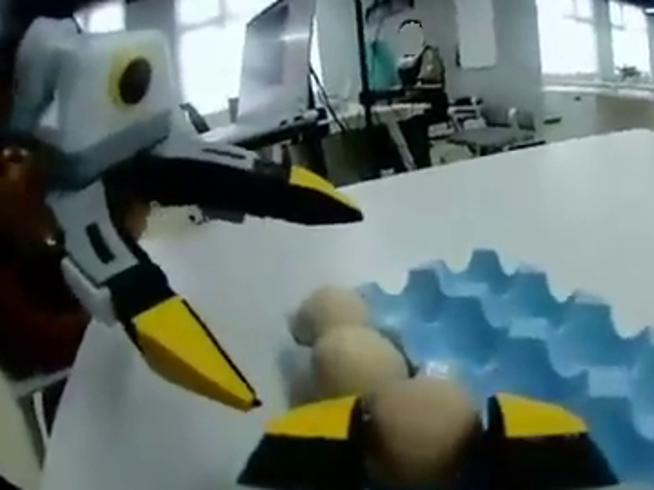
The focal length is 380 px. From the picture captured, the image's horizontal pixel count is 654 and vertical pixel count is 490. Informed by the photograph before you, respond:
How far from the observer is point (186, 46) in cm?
384.1

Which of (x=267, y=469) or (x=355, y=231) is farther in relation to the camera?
(x=355, y=231)

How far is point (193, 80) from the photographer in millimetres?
3982

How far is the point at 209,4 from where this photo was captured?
147.23 inches

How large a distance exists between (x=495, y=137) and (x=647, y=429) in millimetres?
2466

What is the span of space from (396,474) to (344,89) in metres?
4.759

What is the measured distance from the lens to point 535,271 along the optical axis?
0.204 meters

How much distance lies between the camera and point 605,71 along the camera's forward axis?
4.257 meters

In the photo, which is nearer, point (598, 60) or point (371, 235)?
point (371, 235)

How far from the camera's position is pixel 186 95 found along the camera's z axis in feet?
13.158

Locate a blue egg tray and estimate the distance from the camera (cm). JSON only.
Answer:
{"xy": [605, 383], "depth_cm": 10.9}

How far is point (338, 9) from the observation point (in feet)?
13.552

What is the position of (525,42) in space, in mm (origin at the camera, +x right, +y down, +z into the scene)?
(2162, -2355, 3485)

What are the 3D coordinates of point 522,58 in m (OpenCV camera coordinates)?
(2.111, -2.136, 3.528)

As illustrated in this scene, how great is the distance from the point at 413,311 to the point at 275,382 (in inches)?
3.75

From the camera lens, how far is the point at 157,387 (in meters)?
0.228

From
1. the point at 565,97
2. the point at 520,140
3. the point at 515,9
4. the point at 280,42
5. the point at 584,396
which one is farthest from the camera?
the point at 515,9

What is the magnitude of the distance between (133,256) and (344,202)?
0.123 meters
